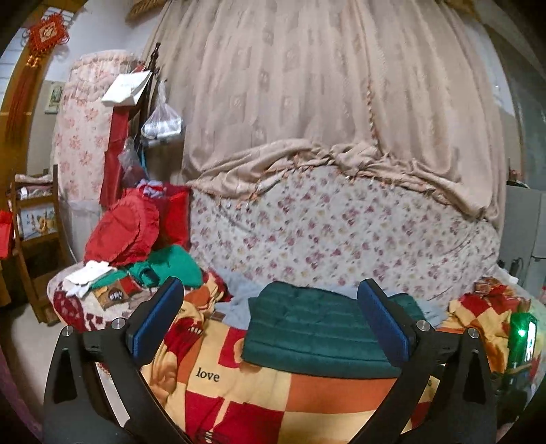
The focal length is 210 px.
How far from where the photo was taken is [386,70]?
788mm

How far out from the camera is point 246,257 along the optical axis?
789mm

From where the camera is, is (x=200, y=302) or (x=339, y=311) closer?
(x=339, y=311)

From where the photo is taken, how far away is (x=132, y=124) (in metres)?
0.961

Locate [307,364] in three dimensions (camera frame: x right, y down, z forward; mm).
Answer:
(72, 274, 339)

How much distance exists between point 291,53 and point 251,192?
878mm

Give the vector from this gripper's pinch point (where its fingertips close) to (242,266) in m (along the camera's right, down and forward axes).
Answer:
(-0.104, 0.124, 0.641)

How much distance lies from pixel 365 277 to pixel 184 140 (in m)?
1.111

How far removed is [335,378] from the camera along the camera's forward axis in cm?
34.2

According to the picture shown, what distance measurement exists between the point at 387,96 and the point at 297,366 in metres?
1.200

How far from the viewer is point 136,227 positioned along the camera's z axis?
55.9cm

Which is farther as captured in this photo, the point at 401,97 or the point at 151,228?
the point at 401,97

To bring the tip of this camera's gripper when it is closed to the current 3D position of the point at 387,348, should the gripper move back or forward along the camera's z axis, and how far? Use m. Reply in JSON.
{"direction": "back", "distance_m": 0.058}

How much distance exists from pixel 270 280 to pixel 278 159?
1.588 ft

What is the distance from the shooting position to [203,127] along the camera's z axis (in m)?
1.033

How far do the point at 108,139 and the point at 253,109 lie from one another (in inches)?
35.88

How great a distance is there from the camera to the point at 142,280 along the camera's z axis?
491 millimetres

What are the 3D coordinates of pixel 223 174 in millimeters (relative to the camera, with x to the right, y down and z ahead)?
(-210, -220, 899)

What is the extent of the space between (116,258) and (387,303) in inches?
26.23

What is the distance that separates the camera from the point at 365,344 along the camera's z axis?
1.150ft

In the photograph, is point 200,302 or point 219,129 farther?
point 219,129

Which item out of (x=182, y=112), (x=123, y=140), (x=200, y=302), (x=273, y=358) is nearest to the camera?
(x=273, y=358)

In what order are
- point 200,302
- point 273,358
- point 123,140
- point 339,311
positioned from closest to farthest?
point 273,358 < point 339,311 < point 200,302 < point 123,140

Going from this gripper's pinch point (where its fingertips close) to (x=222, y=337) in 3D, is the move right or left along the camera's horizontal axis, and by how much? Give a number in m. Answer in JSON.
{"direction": "left", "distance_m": 0.123}

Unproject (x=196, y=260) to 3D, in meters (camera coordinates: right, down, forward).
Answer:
(-0.295, 0.145, 0.795)

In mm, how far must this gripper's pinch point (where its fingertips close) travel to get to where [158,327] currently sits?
74

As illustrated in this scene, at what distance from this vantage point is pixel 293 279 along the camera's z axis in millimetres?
725
